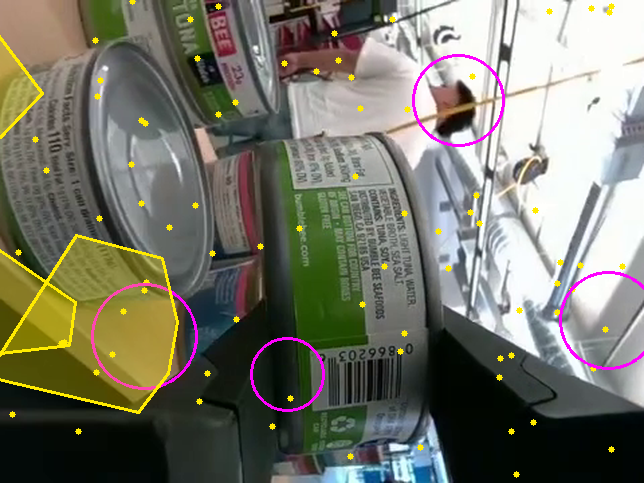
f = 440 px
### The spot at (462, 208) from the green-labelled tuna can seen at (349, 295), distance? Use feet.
16.0 ft

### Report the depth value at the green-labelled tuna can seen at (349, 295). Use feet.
0.3 ft

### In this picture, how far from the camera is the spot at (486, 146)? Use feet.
14.7 ft

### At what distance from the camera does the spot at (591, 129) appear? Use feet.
11.7 ft

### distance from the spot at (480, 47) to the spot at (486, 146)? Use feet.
3.1 ft

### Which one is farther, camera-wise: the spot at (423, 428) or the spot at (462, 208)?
the spot at (462, 208)

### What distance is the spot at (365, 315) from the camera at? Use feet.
0.3 ft

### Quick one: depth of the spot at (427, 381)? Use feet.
0.3 ft

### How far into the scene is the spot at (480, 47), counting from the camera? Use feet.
13.5 ft

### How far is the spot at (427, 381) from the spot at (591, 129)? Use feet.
13.8 ft

